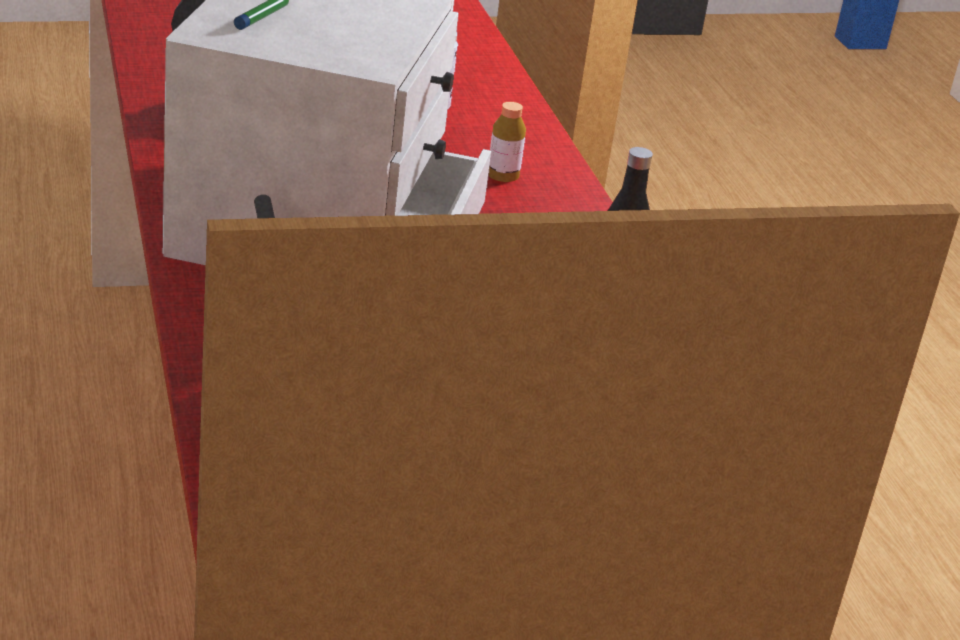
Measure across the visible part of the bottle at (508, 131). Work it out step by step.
Physical size ≈ 12.2 cm
Edges: (502, 181), (513, 102)
Size in the image = √((513 − 502)² + (181 − 102)²) = 80 px
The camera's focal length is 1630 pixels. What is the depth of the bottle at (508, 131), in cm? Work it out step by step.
Distance from the camera = focal length × physical size ÷ size in the image = 1630 × 12.2 ÷ 80 = 248.6 cm
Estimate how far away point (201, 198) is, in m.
2.12
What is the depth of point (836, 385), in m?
1.66
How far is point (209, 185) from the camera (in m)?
2.10
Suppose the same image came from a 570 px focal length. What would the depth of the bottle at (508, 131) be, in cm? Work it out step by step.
Distance from the camera = focal length × physical size ÷ size in the image = 570 × 12.2 ÷ 80 = 86.9 cm
